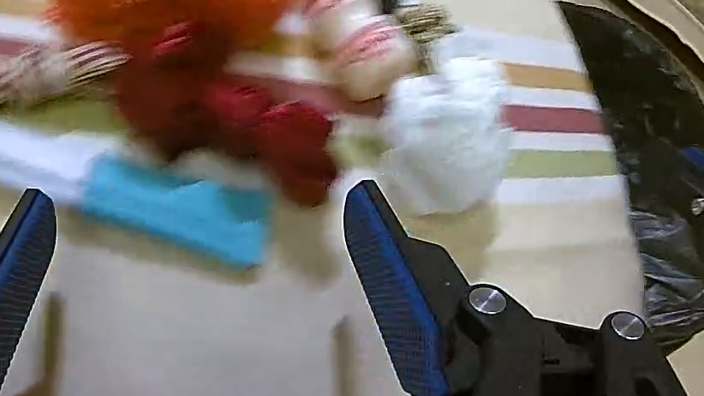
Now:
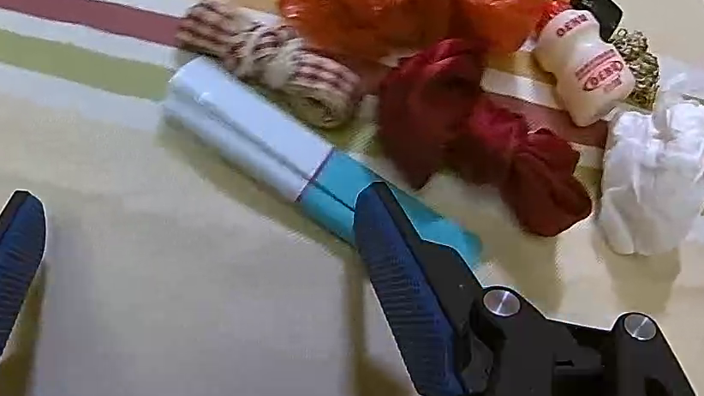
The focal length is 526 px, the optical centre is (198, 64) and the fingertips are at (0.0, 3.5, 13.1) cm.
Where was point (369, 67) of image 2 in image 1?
[126, 59]
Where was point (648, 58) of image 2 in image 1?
[444, 29]
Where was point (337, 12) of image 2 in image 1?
[86, 12]
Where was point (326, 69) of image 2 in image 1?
[88, 66]
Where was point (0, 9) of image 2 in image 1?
out of view
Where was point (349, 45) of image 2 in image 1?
[105, 41]
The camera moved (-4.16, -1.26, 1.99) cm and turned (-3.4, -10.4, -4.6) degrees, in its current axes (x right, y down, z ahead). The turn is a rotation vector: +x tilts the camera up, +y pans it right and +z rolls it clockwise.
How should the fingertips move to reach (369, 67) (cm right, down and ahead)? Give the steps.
Same point in image 1: (126, 59)
Lens distortion: small
With the camera's turn undone = (126, 59) rotated by (3.4, 10.4, 4.6) degrees = (224, 26)
Disparity in x = 224 − 369 = -145 px
Pixels from centre = 224 − 198 = 26 px
Depth = (focal length × move right − pixels from centre × move ahead) / disparity = (526 × (-4.16) − 26 × 1.99) / (-145) = (-2188.16 − 51.74) / (-145) = -2239.9 / (-145) = 15.4 cm
Right of the camera ≈ 5.2 cm
Down from the camera ≈ 0.1 cm
Offset = (right, down, depth) − fingertips = (5.2, 0.1, 15.4) − (0.0, 3.5, 13.1) = (5.2, -3.4, 2.3) cm
Between the fingers? no
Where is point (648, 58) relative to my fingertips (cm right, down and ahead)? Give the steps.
Same point in image 1: (444, 29)
Lens distortion: too large to triangulate
Depth ≈ 14.1 cm
Right of the camera ≈ 16.7 cm
Down from the camera ≈ -0.2 cm
Offset = (right, down, depth) − fingertips = (16.7, -0.2, 14.1) − (0.0, 3.5, 13.1) = (16.7, -3.7, 1.0) cm
Between the fingers? no
